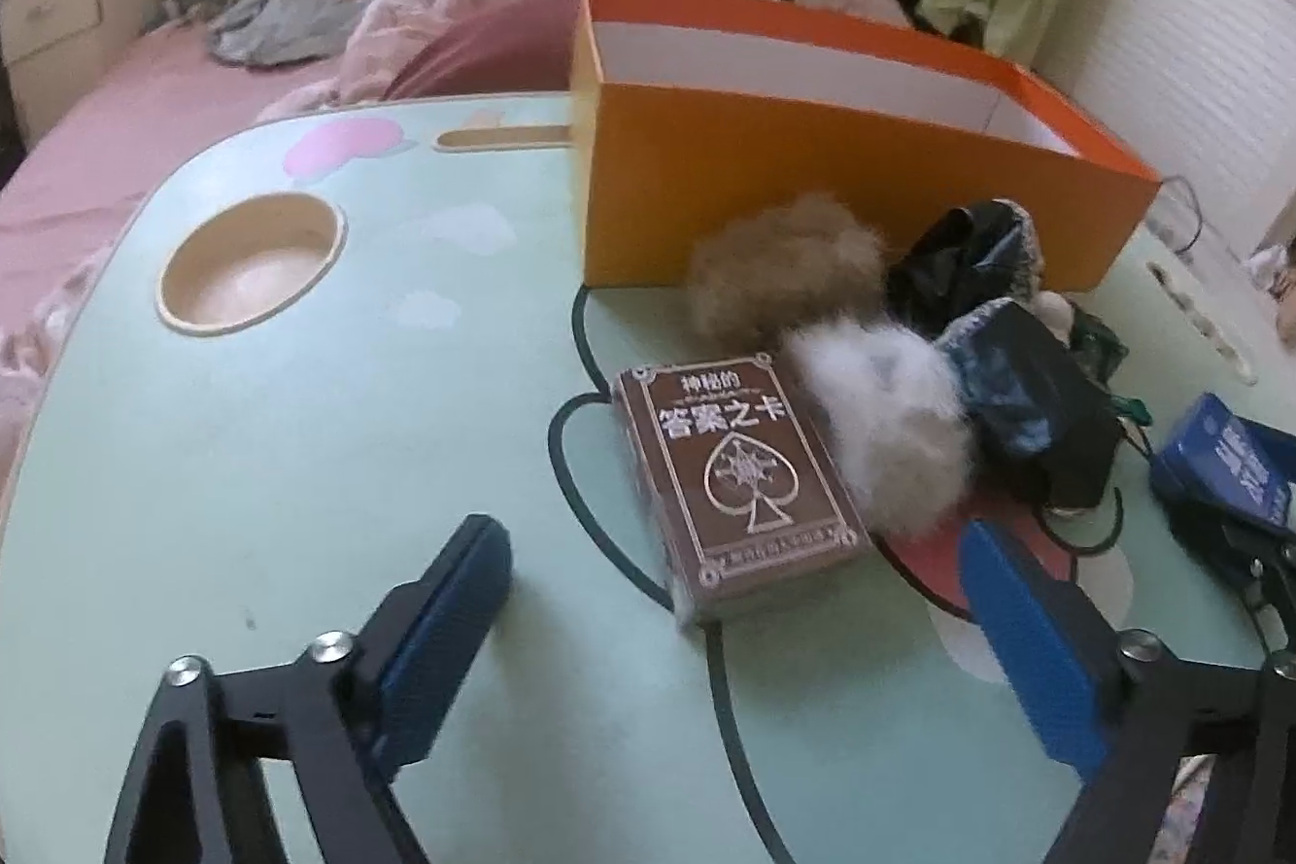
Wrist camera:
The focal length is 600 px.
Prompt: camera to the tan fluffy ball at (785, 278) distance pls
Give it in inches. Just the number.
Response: 5.6

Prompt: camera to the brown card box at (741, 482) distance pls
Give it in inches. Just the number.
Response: 4.6

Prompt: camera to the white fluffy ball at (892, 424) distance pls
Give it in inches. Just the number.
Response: 4.6

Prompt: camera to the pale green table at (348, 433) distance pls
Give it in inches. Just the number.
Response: 4.8

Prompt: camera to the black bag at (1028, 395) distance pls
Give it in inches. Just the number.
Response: 4.9

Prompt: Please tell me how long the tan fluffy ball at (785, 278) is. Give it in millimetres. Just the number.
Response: 53

